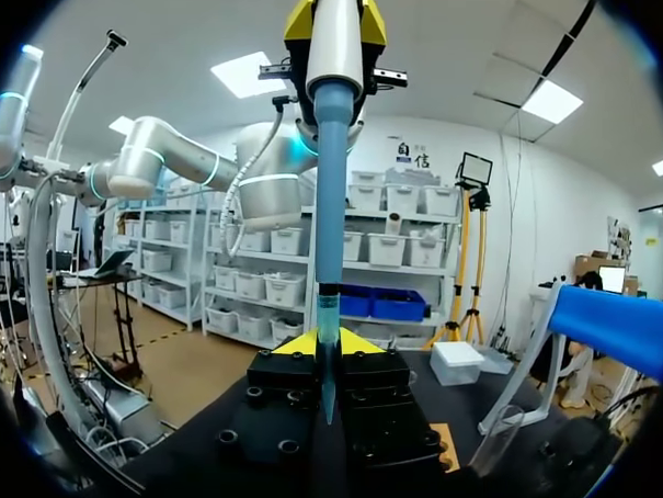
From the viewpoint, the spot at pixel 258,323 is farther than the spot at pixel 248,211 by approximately 5.4 feet.
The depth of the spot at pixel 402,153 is 7.4 feet.
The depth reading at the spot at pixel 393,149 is 7.5 feet.
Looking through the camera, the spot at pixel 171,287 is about 8.1 feet away.
